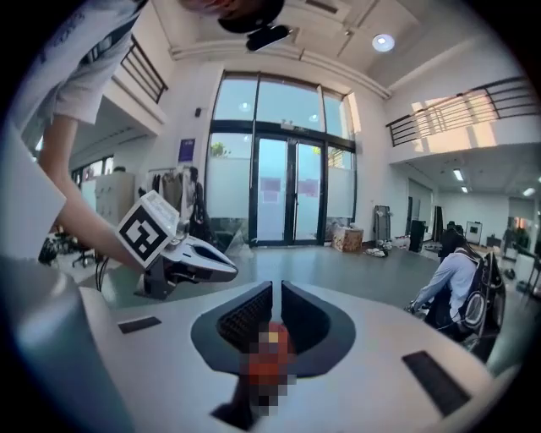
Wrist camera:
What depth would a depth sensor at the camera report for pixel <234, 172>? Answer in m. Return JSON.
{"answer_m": 2.51}

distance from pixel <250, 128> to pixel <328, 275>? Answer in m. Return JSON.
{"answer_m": 3.13}

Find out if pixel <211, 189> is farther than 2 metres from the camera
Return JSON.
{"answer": true}

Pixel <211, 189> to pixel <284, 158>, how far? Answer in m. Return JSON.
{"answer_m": 1.68}

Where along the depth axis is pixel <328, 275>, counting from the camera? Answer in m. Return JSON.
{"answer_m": 1.69}

